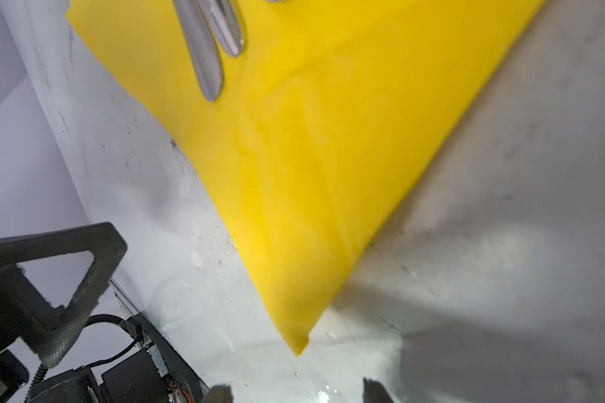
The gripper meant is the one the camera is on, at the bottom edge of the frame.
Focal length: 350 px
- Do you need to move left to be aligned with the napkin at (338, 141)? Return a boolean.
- False
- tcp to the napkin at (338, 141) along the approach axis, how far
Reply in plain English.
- The axial distance from the jaws to the napkin at (338, 141) is 1.0 cm.
